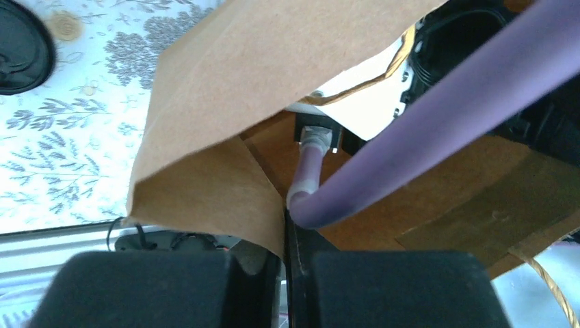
Input: Please report the distance between the lens and the point at column 113, row 85. Reply in plain English.
Output: The photo places the point at column 113, row 85 at a depth of 33.8 cm.
Input: in the picture how much farther away the point at column 466, row 166 is than the point at column 468, row 28
Reply in plain English.
Output: Relative to the camera, the point at column 466, row 166 is deeper than the point at column 468, row 28 by 6.2 cm.
Input: In terms of distance to the camera, which is greater: the point at column 392, row 311 or the point at column 148, row 100? Reply in plain English.
Output: Of the pair the point at column 392, row 311 and the point at column 148, row 100, the one farther out is the point at column 148, row 100.
Input: Work out how far the point at column 441, row 52 is from the camera's viewpoint. Reply in plain English.
Output: The estimated depth of the point at column 441, row 52 from the camera is 14.3 cm.
Input: How far is the point at column 86, row 106 from me, looking through this camera? Reply in plain English.
Output: From where the picture was taken, the point at column 86, row 106 is about 33.8 cm away.
Input: How much is the distance from the point at column 392, row 311 to the point at column 86, row 106? Reply in plain English.
Output: The point at column 392, row 311 and the point at column 86, row 106 are 40.5 cm apart.
